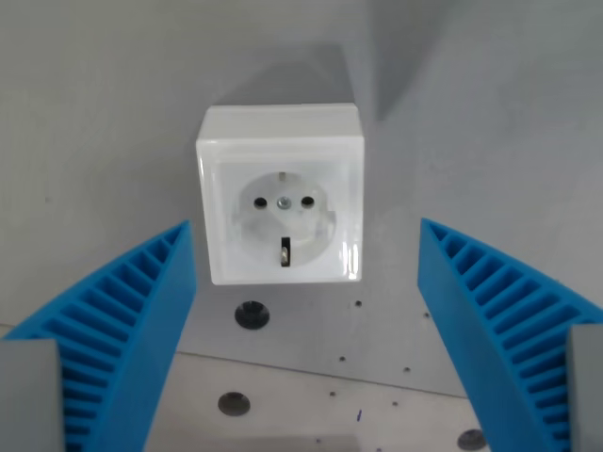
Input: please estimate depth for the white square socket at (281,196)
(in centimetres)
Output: 22.6 cm
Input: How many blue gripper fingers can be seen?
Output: There are two blue gripper fingers.
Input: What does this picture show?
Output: A white power socket sits on a grey surface with dark holes in it, between two blue ribbed gripper fingers.
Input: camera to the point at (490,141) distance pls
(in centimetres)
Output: 25.3 cm
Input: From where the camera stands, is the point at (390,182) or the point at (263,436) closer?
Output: the point at (390,182)
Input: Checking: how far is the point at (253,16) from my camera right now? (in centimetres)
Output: 22.9 cm
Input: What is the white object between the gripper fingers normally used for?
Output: Plugging in electrical devices
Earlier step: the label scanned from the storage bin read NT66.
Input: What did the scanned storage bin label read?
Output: NT66
